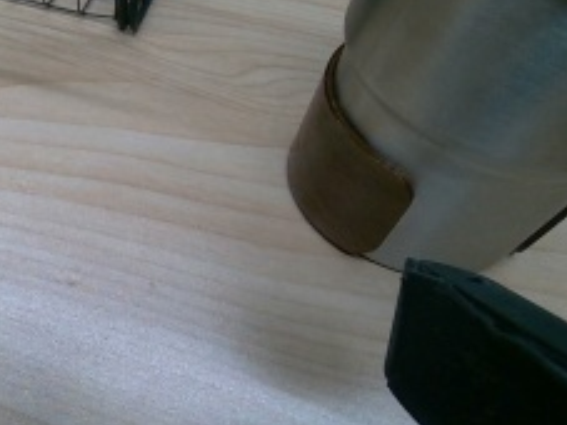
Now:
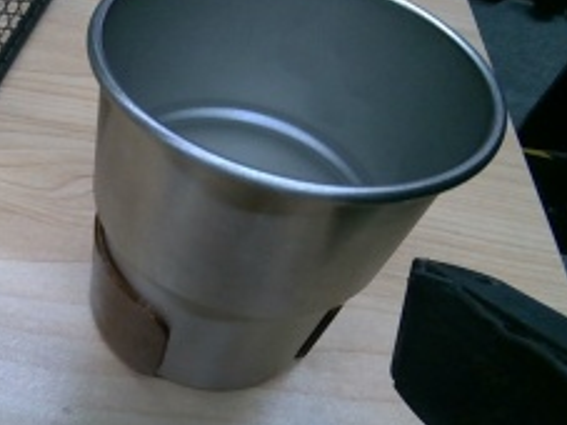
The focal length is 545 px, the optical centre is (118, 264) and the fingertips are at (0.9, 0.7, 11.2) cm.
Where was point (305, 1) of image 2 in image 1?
out of view
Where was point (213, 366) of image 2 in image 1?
[433, 244]
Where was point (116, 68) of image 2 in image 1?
out of view
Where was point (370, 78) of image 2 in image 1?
out of view
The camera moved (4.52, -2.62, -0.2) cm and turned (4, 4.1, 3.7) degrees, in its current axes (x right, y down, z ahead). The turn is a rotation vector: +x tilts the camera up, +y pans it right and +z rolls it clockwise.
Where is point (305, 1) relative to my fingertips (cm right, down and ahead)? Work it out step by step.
In image 1: out of view, so can't triangulate
Depth ≈ 12.8 cm
Right of the camera = (x - centre x) × depth / focal length = (305 - 118) × 12.8 / 545 = 4.4 cm
Down from the camera = (y - centre y) × depth / focal length = (1 - 264) × 12.8 / 545 = -6.2 cm
Offset = (right, down, depth) - fingertips = (4.4, -6.2, 12.8) - (0.9, 0.7, 11.2) = (3.5, -6.9, 1.6) cm
Would the fingertips close on that exact spot? no
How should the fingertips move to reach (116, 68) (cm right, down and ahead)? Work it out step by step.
In image 1: out of view, so can't triangulate
Depth ≈ 11.8 cm
Right of the camera = (x - centre x) × depth / focal length = (116 - 118) × 11.8 / 545 = 0.0 cm
Down from the camera = (y - centre y) × depth / focal length = (68 - 264) × 11.8 / 545 = -4.2 cm
Offset = (right, down, depth) - fingertips = (0.0, -4.2, 11.8) - (0.9, 0.7, 11.2) = (-0.9, -4.9, 0.6) cm
Would the fingertips close on that exact spot? no
